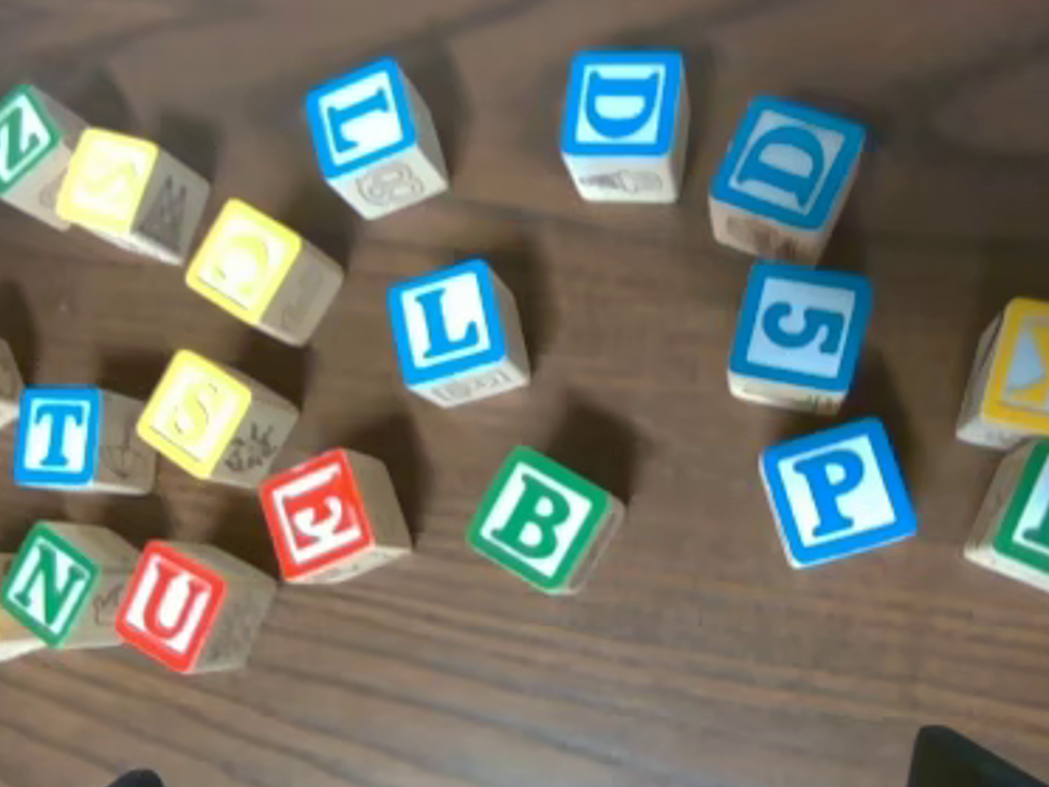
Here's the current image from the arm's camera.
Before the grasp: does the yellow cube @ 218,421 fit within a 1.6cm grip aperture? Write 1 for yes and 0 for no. 0
